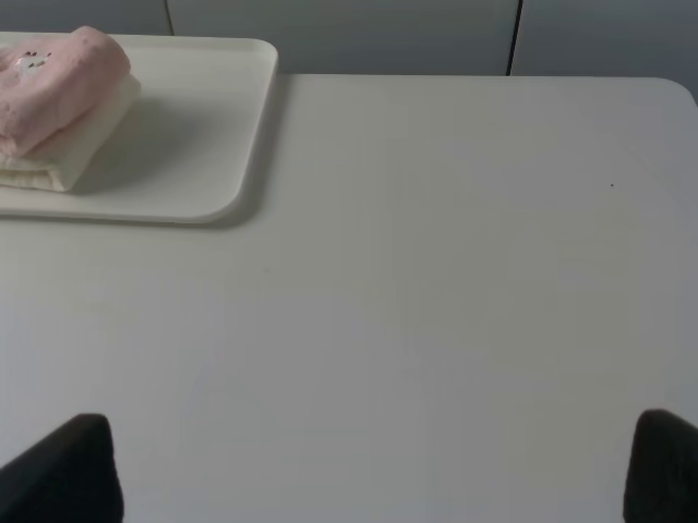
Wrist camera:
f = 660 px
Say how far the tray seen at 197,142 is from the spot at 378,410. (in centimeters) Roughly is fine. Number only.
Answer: 31
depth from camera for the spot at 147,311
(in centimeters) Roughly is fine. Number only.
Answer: 46
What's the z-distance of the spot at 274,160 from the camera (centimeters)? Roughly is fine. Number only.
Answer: 57
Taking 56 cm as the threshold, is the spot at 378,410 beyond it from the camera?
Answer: no
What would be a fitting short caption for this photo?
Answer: Folded cloths on a white tray
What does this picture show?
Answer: A mostly empty white tabletop has a white tray in the upper left holding a folded pink cloth on top of a cream one, with two dark gripper fingers at the bottom corners.
